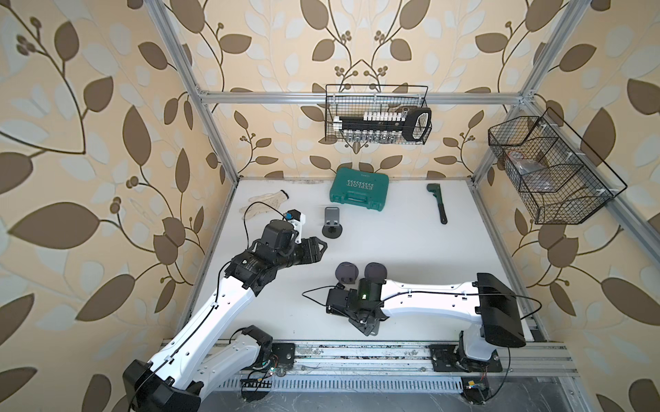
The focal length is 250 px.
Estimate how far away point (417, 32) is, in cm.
78.1
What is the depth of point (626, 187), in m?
0.582
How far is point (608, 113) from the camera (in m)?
0.650
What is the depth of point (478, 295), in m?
0.442
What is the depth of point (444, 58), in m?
0.839
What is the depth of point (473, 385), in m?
0.726
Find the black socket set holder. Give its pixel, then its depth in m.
(381, 126), 0.860 m
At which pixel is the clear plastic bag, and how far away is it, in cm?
(535, 176), 71.5 cm
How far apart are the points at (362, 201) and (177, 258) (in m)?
0.727
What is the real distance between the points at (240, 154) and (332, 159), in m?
0.425
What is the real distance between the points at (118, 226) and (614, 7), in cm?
137.3
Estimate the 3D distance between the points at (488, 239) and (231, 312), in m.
0.978
